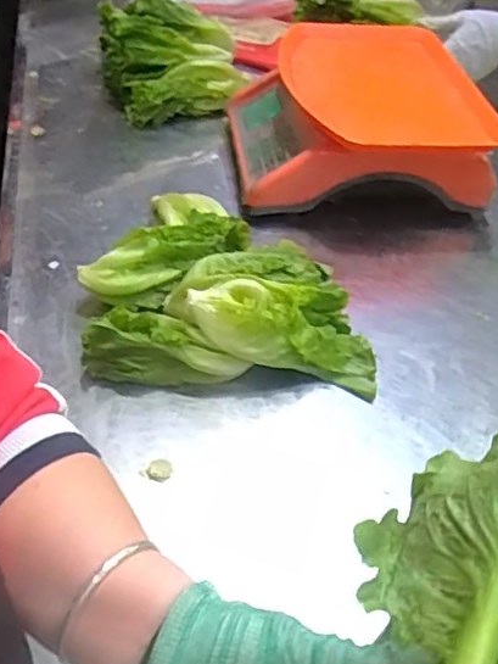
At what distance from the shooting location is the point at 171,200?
2.497 feet

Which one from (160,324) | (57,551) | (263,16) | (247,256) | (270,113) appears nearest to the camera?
(57,551)

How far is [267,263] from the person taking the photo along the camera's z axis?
2.119 feet

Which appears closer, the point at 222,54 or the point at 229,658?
the point at 229,658

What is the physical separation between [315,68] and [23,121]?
40.0cm

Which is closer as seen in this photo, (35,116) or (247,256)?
(247,256)

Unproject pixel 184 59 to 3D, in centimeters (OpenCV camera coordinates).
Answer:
(-9.1, -38.2, 93.4)

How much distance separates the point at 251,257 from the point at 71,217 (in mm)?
244

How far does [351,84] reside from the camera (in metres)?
0.903

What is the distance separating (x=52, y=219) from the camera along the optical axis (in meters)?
0.773

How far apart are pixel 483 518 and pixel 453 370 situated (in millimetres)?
392

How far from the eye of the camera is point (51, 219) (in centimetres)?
77.2

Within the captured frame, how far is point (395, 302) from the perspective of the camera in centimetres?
73.6

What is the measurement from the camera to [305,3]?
3.539 ft

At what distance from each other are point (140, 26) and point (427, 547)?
2.682 feet

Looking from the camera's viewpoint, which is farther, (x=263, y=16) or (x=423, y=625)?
(x=263, y=16)

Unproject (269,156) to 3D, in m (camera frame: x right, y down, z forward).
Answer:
(0.024, -0.211, 0.810)

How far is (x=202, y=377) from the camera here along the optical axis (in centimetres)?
60.7

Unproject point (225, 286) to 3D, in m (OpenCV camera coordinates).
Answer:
(-0.021, -0.041, 0.603)

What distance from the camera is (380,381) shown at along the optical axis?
25.73 inches

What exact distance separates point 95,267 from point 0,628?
0.406 meters

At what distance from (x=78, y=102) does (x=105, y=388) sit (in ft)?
1.823

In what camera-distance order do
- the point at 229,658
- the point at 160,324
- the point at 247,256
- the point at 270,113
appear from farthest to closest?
the point at 270,113
the point at 247,256
the point at 160,324
the point at 229,658
